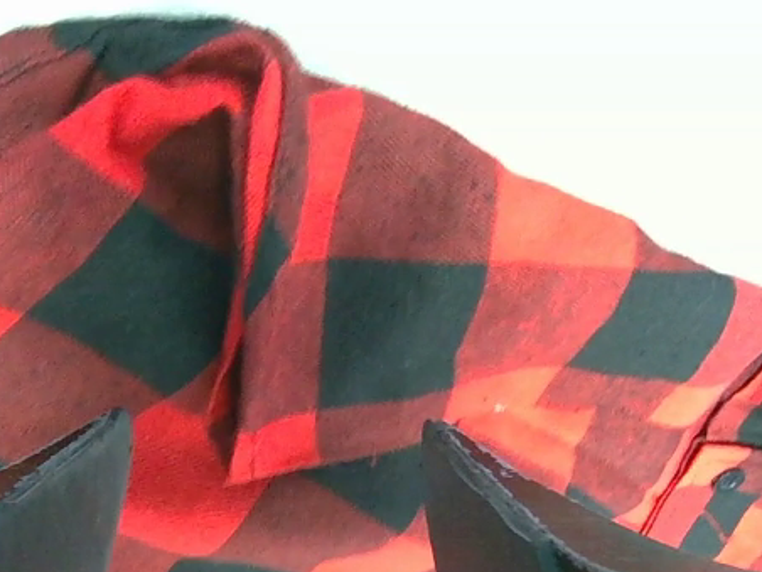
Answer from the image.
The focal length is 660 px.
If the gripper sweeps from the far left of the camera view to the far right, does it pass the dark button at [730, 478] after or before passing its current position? after
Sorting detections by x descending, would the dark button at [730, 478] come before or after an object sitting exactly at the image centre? before
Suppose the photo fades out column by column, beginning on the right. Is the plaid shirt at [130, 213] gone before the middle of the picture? no
